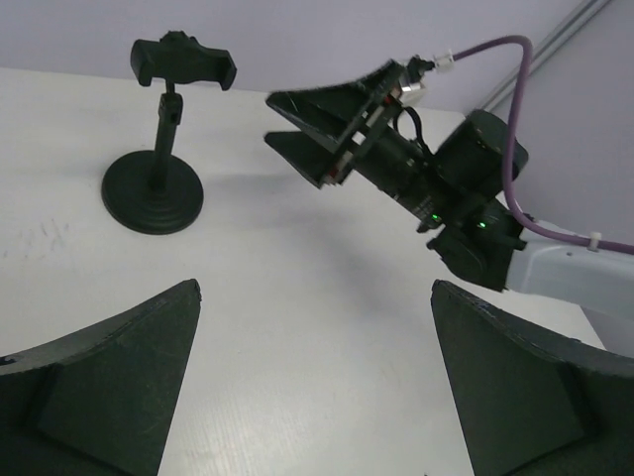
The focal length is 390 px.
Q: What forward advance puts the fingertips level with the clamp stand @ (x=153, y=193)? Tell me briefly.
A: 24.4 cm.
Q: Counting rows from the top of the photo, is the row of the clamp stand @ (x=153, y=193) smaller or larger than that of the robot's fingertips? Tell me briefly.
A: The row number is smaller for the clamp stand @ (x=153, y=193).
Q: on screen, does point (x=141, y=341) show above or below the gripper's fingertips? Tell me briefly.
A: In the picture, point (x=141, y=341) is below the gripper's fingertips.
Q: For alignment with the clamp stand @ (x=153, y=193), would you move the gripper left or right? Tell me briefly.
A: Left for the clamp stand @ (x=153, y=193).
